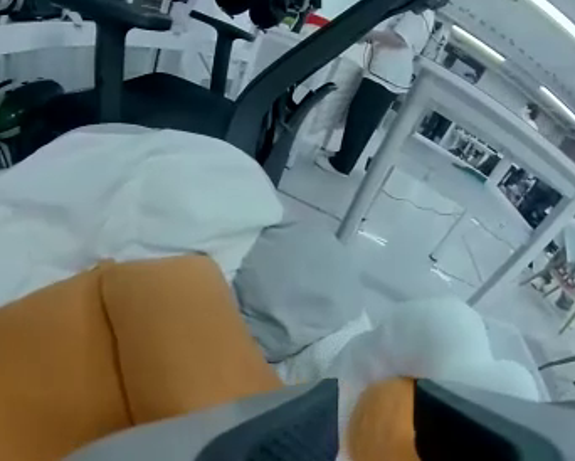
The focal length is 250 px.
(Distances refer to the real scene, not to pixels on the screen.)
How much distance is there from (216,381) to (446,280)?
52.81 inches

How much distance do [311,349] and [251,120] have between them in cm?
44.6

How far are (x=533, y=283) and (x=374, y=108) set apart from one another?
2048 mm

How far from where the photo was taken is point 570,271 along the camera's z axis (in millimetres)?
1037

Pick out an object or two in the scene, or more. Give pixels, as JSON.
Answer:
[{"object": "white pillow", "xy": [436, 339]}]

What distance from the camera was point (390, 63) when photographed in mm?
1315

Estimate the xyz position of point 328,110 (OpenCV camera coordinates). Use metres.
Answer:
(0.249, -0.845, 1.708)

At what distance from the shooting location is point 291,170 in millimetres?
1681

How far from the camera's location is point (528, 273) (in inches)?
64.08

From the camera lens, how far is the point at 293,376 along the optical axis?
427mm

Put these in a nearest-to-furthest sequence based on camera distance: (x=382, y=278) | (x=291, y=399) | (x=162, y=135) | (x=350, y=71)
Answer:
(x=291, y=399)
(x=162, y=135)
(x=382, y=278)
(x=350, y=71)

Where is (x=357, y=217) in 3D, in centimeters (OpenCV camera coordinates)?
(19.8, -3.9, 71.8)

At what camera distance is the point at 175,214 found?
43.3cm

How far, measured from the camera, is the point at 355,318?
19.42 inches

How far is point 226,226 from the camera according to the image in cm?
46.3

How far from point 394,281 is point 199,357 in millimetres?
988

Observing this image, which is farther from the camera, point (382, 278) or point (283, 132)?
point (382, 278)

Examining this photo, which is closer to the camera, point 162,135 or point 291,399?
point 291,399
